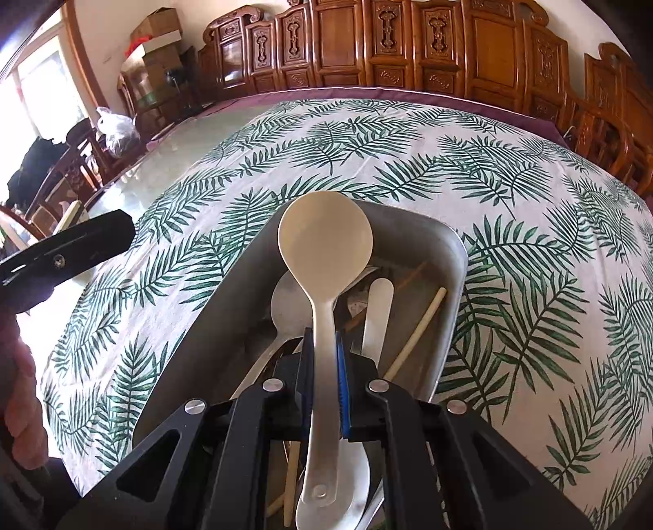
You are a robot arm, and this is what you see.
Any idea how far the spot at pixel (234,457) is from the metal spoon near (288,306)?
Around 11.2 centimetres.

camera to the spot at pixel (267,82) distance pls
The camera is 107.3 centimetres from the spot at pixel (267,82).

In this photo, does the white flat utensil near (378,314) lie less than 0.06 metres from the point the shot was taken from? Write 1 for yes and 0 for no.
0

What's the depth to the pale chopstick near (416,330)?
Approximately 14.5 centimetres.

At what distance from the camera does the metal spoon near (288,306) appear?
Approximately 15.7 centimetres.

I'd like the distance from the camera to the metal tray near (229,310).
14.2 centimetres or so.

